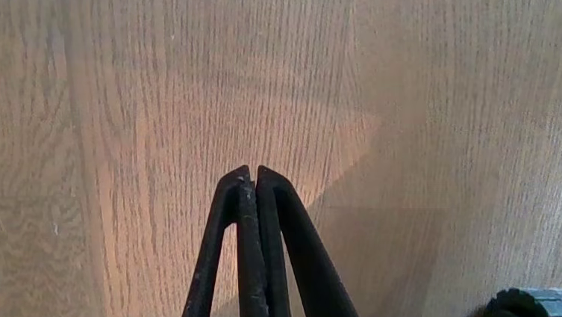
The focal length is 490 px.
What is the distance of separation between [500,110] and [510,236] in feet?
0.468

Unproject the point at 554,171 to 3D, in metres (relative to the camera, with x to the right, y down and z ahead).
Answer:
(0.271, 0.016, 0.534)

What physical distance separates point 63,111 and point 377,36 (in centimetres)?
29.7

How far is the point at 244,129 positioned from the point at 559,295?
35.0cm

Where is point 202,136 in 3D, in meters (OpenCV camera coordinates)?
(-0.078, -0.021, 0.472)

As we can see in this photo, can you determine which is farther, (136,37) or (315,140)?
(315,140)

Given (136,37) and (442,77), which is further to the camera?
(442,77)

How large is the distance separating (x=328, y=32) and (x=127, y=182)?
0.238 metres

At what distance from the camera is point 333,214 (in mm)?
518

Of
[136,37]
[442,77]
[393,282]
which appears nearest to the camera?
[136,37]

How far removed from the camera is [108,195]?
1.565 feet

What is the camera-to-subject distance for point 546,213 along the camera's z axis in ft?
1.800

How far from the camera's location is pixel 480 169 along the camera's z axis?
1.715 ft

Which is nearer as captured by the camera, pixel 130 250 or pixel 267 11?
pixel 267 11

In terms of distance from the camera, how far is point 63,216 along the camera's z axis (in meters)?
0.477

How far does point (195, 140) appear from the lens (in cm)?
47.3

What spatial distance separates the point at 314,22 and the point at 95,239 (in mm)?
305

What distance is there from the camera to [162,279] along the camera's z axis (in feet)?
1.691

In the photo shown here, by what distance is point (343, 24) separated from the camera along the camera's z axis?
0.459m

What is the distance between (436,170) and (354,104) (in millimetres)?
112

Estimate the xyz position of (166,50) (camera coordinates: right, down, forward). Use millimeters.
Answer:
(-105, -97, 442)

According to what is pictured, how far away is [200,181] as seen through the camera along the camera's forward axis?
0.487 m

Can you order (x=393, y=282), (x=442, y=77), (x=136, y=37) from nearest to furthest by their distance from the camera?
(x=136, y=37) < (x=442, y=77) < (x=393, y=282)
